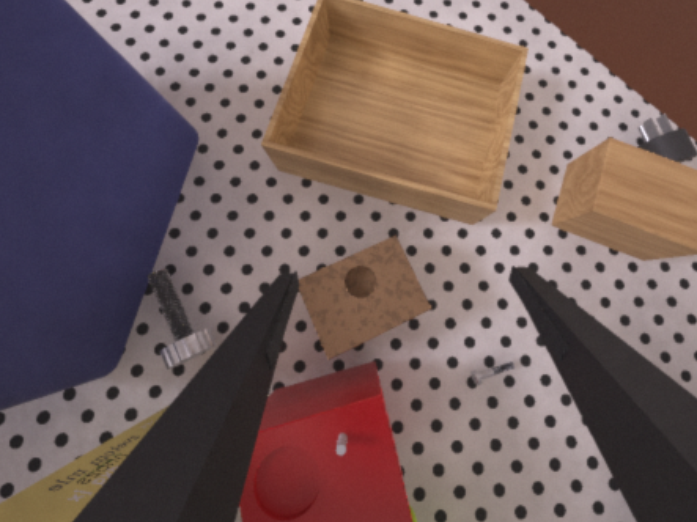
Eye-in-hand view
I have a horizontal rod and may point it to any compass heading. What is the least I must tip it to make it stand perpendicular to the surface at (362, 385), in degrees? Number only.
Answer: 0
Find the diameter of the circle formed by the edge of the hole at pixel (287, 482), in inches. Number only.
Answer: 1.1
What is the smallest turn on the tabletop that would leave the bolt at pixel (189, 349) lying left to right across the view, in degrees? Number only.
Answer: 62
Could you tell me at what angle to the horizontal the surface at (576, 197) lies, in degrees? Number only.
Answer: 90
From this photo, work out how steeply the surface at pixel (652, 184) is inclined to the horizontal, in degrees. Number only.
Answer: 0
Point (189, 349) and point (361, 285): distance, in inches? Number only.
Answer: 4.4
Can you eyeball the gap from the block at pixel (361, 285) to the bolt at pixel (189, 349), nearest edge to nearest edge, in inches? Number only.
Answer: 2.7
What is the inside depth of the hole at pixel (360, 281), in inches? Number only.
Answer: 0.4
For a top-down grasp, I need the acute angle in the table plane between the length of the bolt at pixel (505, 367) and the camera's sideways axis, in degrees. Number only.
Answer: 16
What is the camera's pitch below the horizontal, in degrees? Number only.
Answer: 83
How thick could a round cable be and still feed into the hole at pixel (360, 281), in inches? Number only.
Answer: 0.7
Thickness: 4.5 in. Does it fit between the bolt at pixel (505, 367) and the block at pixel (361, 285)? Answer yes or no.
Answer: No.
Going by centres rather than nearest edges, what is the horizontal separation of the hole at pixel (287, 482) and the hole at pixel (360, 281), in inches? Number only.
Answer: 3.7
